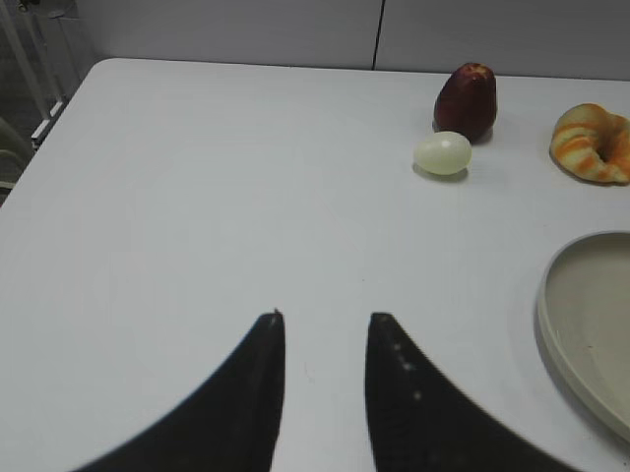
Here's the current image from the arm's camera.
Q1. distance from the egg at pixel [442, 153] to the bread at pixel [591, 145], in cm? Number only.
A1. 15.8

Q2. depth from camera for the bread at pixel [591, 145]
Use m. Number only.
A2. 0.496

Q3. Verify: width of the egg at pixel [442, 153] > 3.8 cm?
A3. Yep.

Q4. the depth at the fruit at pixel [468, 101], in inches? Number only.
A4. 19.8

